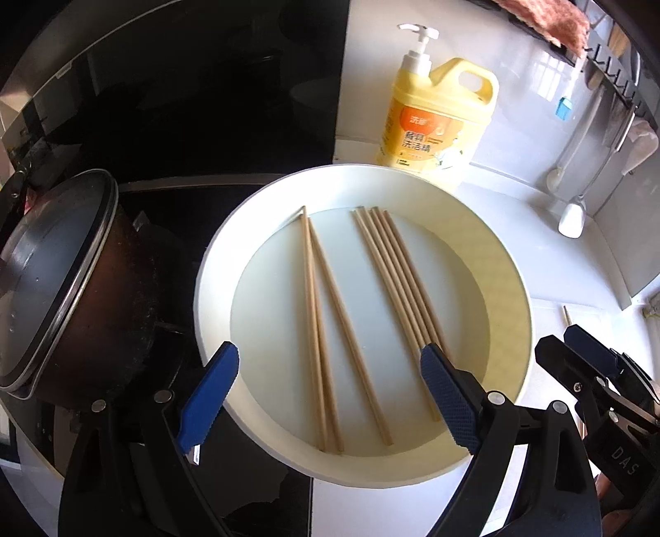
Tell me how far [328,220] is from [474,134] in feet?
0.768

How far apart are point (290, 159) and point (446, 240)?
0.231 m

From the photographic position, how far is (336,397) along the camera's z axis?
185mm

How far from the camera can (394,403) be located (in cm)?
18.4

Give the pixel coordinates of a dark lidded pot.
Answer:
(53,281)

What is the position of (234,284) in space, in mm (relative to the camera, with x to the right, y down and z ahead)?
(-88, 7, 223)

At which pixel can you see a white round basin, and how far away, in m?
(511, 289), 0.205 m

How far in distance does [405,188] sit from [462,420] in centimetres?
25.1

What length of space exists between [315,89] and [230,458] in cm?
38.8

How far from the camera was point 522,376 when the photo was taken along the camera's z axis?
0.485 ft

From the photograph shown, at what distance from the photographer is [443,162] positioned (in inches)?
11.86

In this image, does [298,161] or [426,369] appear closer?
[426,369]

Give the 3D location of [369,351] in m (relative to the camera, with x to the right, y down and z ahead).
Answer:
(0.034, 0.064, 0.207)

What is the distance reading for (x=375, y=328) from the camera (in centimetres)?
21.9

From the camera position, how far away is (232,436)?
0.178 m

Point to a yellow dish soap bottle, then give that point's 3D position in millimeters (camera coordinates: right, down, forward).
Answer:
(437, 120), at (131, -190, 246)

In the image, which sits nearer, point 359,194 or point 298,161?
point 359,194

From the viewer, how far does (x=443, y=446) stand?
147 millimetres

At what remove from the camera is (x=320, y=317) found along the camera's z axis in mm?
216

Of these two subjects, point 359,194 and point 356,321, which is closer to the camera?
point 356,321
